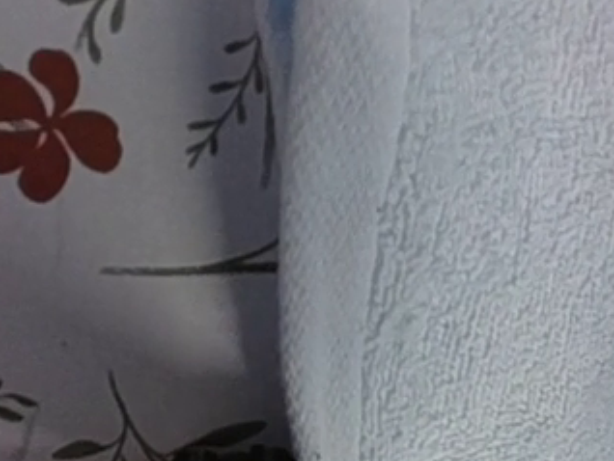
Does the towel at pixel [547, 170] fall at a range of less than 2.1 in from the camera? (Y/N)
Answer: N
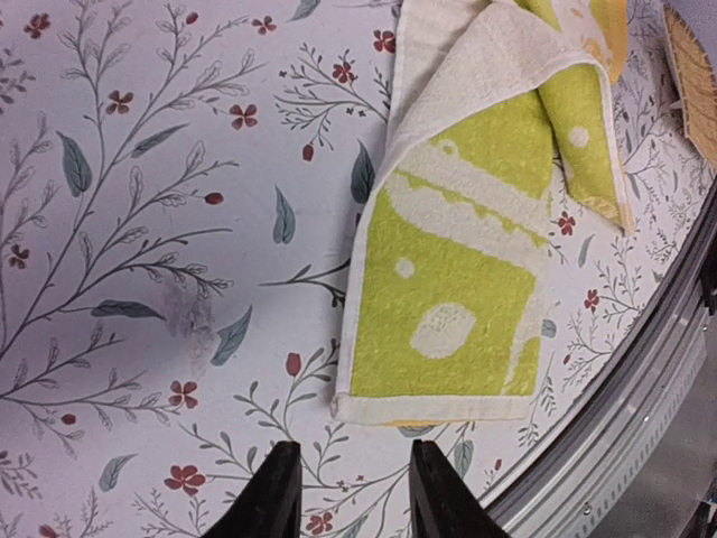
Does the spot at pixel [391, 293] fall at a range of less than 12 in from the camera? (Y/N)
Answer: Y
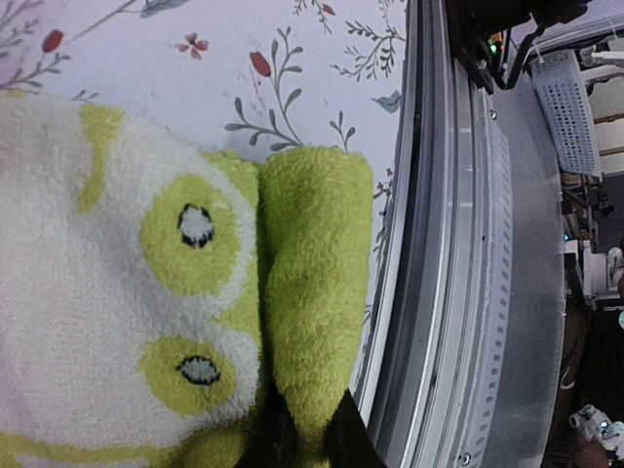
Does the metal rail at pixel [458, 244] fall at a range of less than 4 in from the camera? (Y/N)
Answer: N
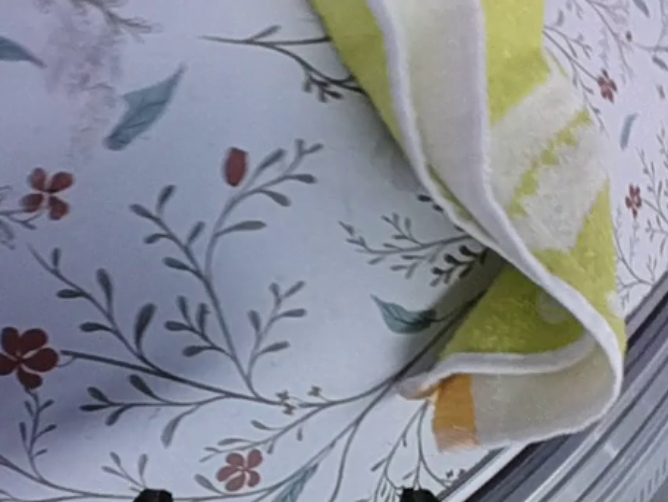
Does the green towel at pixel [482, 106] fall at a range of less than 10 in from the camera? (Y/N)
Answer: Y
